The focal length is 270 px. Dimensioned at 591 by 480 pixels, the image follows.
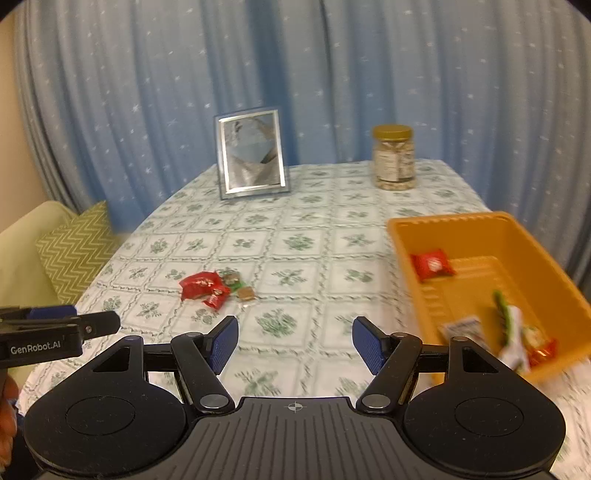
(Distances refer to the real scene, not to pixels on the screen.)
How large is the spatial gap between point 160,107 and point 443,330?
105.2 centimetres

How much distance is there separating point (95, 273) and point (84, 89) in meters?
0.817

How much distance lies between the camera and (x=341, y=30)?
59.2 centimetres

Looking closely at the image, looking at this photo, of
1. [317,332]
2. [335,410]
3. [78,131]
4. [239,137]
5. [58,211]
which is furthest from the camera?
[58,211]

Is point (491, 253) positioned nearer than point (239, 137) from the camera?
Yes

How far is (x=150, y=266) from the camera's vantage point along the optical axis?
48.7 centimetres

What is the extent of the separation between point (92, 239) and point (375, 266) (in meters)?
1.021

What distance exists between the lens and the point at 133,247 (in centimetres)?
56.0

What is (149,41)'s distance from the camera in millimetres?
658

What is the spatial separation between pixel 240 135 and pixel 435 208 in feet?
1.539

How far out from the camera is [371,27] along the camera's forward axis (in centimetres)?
60.1

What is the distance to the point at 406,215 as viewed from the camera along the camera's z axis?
490 mm

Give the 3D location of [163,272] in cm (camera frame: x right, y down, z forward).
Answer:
(-23.7, 3.0, 46.4)

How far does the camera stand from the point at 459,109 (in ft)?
2.309

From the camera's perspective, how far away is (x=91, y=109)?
0.849 m

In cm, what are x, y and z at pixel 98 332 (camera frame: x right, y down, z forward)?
(-14.7, 5.8, 16.6)

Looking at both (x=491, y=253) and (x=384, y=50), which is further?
(x=384, y=50)

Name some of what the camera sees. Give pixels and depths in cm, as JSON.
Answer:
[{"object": "green-and-white wrapper", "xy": [512, 332], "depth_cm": 21.8}, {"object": "orange basket", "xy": [525, 236], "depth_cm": 28.6}, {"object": "red packet", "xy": [431, 264], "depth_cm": 33.9}]
